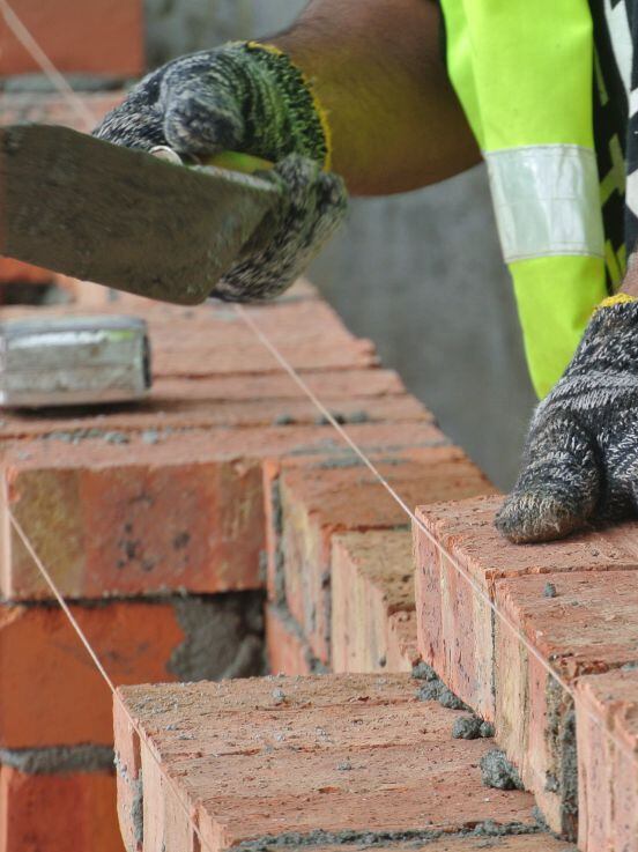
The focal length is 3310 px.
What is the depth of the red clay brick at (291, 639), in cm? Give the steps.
Endpoints: (275, 605), (275, 675)
True size ≈ 11.6 cm
Size in the image = 675 - 605 = 70 px
Distance from the camera = focal length · true size / size in the image = 3310 · 11.6 / 70 = 548.5 cm
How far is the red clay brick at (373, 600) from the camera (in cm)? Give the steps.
Endpoints: (368, 530), (374, 672)
True size ≈ 20.0 cm
Size in the image = √((374 - 368)² + (672 - 530)²) = 142 px
Distance from the camera = focal length · true size / size in the image = 3310 · 20.0 / 142 = 466.2 cm
